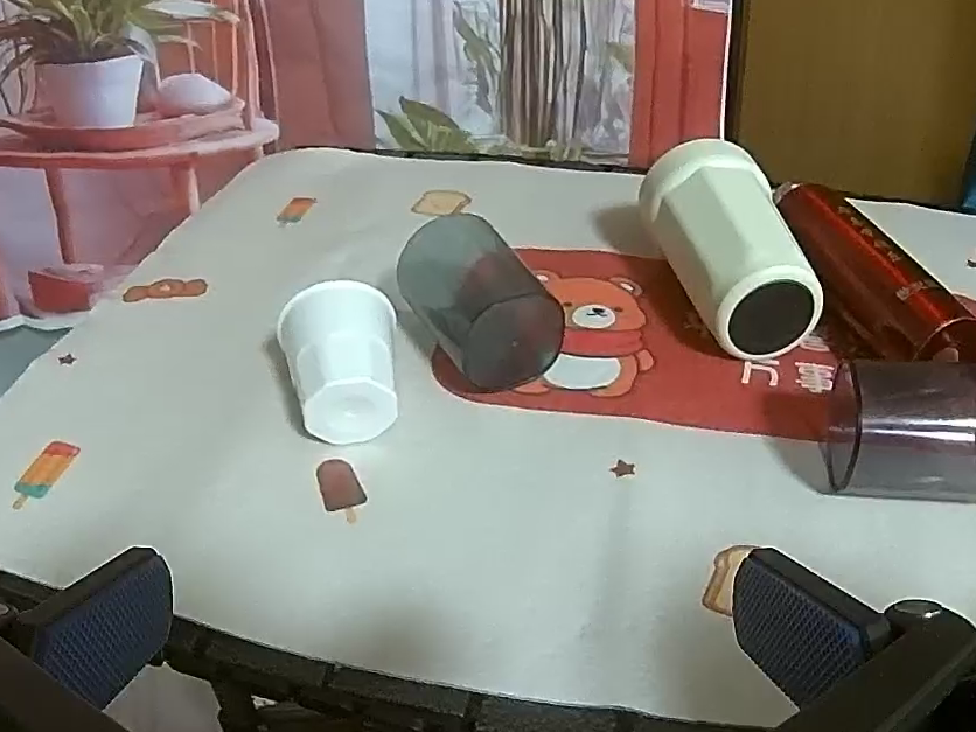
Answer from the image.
If the image were mirrored left-to-right, which side would the large white cup at pixel column 731, row 243 be on relative to the purple translucent cup at pixel column 921, row 427, left or right? -> Right
Which of the small white cup at pixel column 339, row 358 or the large white cup at pixel column 731, row 243 leaves more empty space between itself and the top of the image? -> The small white cup
If x-coordinates increased from the right edge toward the left edge, would the grey translucent cup at pixel column 478, row 300 have a higher x-coordinate than the dark red cylinder at pixel column 876, row 272? -> Yes
If you had to point to where the dark red cylinder at pixel column 876, row 272 isn't, would you point right or left of centre? -> Left
If the small white cup at pixel column 339, row 358 had to be moved to sit on the centre marker, should it go right or left? -> Right
If the camera pans steadily, which direction, right or left, keeps the small white cup at pixel column 339, row 358 in view the longest? -> Left
